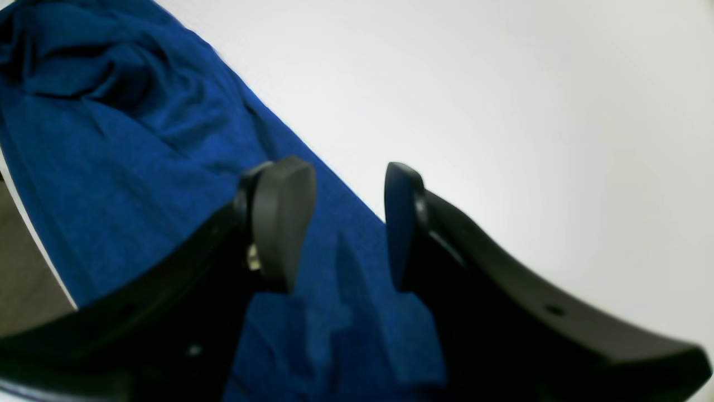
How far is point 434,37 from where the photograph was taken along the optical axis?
231mm

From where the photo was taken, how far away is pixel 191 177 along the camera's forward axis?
212 mm

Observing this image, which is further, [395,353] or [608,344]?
[395,353]

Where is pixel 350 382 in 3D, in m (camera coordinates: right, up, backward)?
(-0.003, -0.109, -0.184)

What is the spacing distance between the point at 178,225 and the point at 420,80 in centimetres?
19.8

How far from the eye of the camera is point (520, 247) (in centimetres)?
19.9

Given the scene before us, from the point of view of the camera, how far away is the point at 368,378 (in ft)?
0.604

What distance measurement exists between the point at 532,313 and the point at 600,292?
19.2 centimetres

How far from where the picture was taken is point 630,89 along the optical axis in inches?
8.65

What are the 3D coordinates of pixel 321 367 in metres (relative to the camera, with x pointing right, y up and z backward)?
(-0.020, -0.101, -0.186)

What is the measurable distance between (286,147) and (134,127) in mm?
113

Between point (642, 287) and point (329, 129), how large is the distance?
0.753 feet

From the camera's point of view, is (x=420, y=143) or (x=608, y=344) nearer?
(x=608, y=344)

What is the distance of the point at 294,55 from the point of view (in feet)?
0.757

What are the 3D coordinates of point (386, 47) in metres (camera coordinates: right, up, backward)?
(0.024, 0.116, -0.230)

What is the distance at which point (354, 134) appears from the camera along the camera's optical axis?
217 millimetres

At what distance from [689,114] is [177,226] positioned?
36.8cm

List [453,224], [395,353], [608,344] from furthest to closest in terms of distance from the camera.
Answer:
[395,353], [453,224], [608,344]

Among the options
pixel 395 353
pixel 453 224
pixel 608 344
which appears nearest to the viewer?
pixel 608 344

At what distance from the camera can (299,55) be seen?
0.231 m

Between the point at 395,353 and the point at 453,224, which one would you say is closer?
the point at 453,224

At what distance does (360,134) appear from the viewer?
217 millimetres

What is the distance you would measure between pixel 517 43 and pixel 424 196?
21.0 cm
